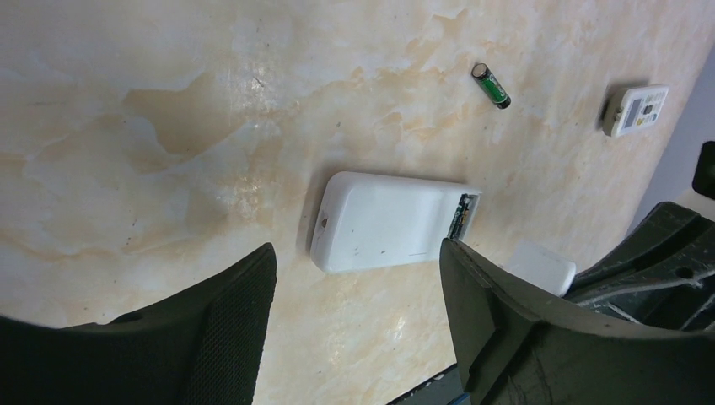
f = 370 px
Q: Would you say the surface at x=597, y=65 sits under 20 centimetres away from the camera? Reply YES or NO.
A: NO
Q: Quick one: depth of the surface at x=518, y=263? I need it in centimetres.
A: 21.4 centimetres from the camera.
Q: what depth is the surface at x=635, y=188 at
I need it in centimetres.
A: I'd estimate 60.2 centimetres.
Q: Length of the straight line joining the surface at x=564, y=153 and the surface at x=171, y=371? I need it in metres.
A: About 0.391 metres.
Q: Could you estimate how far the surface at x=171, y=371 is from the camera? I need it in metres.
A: 0.065 metres from the camera.
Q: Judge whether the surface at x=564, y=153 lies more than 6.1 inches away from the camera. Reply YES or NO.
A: YES
